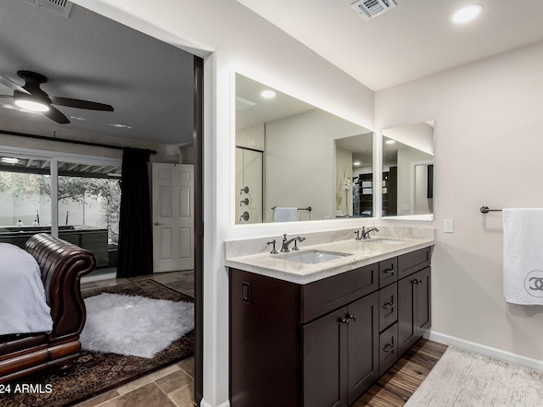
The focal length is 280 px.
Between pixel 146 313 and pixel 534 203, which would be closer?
pixel 534 203

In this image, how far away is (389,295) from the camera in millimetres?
1947

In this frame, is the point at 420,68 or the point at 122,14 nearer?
the point at 122,14

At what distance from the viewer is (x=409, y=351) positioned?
92.1 inches

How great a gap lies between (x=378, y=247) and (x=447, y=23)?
162cm

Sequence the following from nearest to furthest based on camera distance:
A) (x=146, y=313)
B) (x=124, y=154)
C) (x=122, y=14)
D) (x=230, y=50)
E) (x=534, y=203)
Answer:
(x=122, y=14) < (x=230, y=50) < (x=534, y=203) < (x=146, y=313) < (x=124, y=154)

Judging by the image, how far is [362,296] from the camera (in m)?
1.68

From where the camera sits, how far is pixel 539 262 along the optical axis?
197cm

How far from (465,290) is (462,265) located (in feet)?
0.70

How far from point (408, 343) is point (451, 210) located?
1.21 meters

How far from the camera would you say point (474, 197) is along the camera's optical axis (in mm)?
2350

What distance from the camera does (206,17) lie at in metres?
1.57

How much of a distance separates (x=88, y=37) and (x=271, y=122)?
4.87 feet

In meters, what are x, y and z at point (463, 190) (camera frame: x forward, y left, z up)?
(2.41, -1.67, 0.12)

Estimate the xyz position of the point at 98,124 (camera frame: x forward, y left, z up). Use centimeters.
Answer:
(433, 260, 118)

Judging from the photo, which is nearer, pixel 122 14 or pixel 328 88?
pixel 122 14

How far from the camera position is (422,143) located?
266cm

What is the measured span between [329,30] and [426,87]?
1.26 m

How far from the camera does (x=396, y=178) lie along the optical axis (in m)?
2.87

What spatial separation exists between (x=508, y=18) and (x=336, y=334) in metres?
2.28

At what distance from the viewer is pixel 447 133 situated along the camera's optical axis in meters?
2.51

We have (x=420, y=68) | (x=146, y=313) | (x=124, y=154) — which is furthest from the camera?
(x=124, y=154)

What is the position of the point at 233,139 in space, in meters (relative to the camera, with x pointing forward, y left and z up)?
(1.73, 0.23, 0.39)
